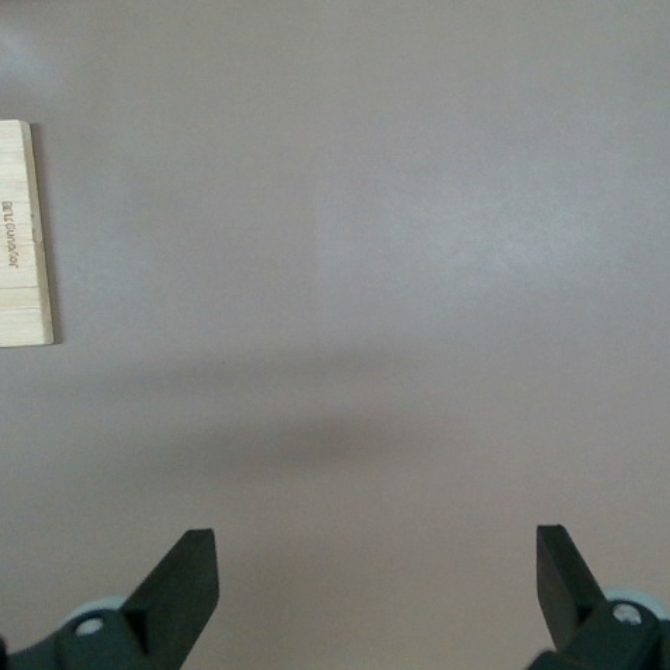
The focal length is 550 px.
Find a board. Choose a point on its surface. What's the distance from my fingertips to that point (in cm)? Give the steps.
Where the fingertips would meet: at (379, 533), depth: about 16.4 cm
Board: at (4, 263), depth: about 56.9 cm
Forward = object depth - fingertip depth = 56.9 - 16.4 = 40.5 cm
Right of the fingertips: about -42.3 cm
Down from the fingertips: about -13.6 cm
Total distance = sqrt(forward^2 + right^2 + down^2) = sqrt(40.5^2 + (-42.3)^2 + (-13.6)^2) = 60.1 cm
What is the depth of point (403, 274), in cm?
58.9
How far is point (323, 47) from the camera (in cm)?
56.6
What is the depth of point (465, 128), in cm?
57.4
